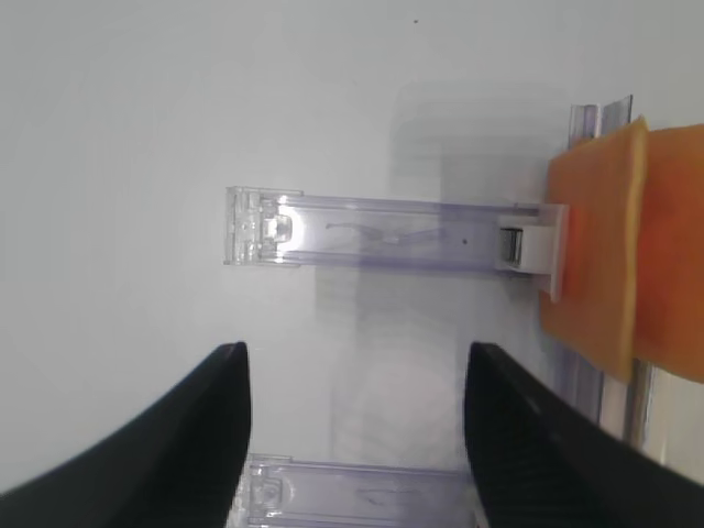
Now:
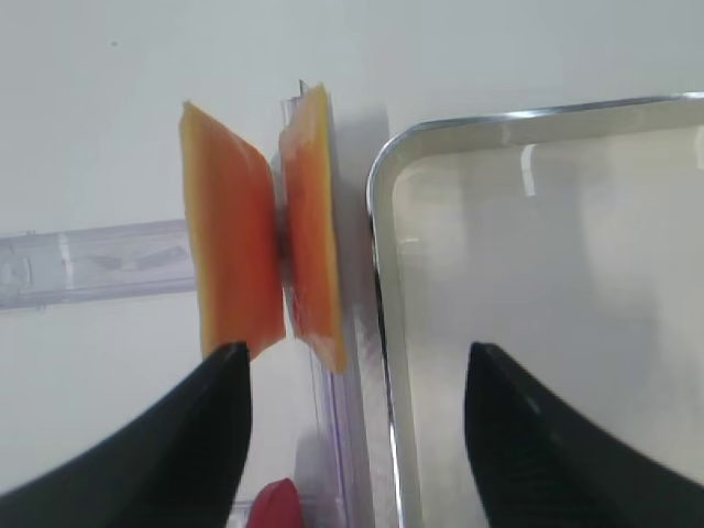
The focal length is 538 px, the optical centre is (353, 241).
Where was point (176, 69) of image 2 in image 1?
[473, 59]
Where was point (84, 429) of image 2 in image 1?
[320, 385]
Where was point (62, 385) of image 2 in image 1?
[305, 341]
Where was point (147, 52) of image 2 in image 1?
[448, 37]
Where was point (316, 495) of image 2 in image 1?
hidden
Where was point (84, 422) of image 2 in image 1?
[321, 379]
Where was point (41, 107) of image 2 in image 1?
[330, 72]
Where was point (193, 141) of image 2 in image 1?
[646, 156]
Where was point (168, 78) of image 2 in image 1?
[464, 67]
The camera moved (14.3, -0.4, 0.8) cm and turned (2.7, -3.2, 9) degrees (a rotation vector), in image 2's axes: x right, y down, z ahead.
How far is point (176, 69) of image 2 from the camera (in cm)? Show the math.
In image 1: (473, 59)
Lens distortion: small
With the camera's turn undone = (473, 59) rotated by (-2.7, 3.2, -9) degrees = (475, 66)
Disparity in x = 475 - 176 = 299 px
Pixels from centre = 475 - 353 = 122 px
Depth = (focal length * move right - pixels from centre * move ahead) / disparity = (538 * 14.3 - 122 * 0.8) / 299 = (7693.4 - 97.6) / 299 = 7595.8 / 299 = 25.4 cm
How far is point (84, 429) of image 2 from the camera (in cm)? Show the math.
In image 1: (320, 385)
Lens distortion: small
With the camera's turn undone = (320, 385) rotated by (-2.7, 3.2, -9) degrees = (375, 413)
Disparity in x = 375 - 84 = 291 px
Pixels from centre = 375 - 353 = 22 px
Depth = (focal length * move right - pixels from centre * move ahead) / disparity = (538 * 14.3 - 22 * 0.8) / 291 = (7693.4 - 17.6) / 291 = 7675.8 / 291 = 26.4 cm
